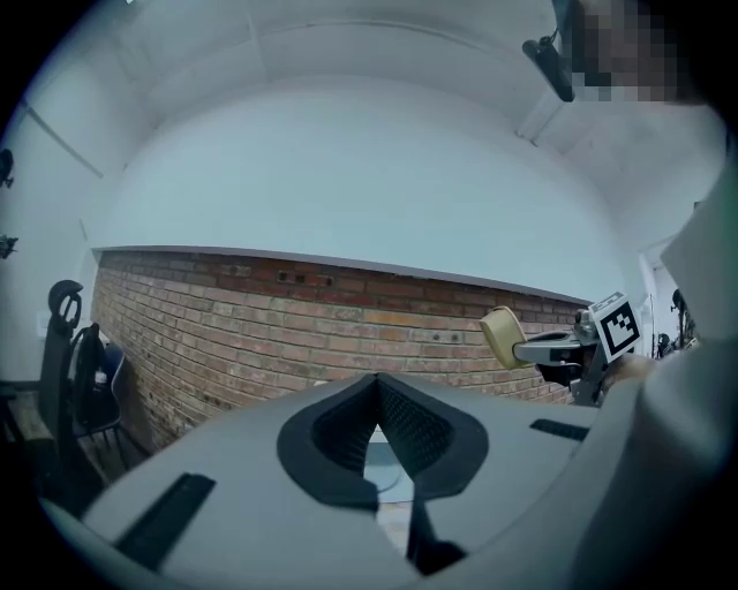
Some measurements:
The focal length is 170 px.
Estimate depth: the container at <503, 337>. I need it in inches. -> It's about 9.5 inches away.
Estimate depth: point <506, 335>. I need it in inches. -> It's about 9.4 inches away.
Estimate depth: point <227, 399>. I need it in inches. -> It's about 21.7 inches away.
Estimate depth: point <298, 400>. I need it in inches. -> It's about 2.8 inches away.
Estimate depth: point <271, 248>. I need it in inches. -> It's about 21.1 inches away.
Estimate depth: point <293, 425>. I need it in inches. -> It's about 2.1 inches away.
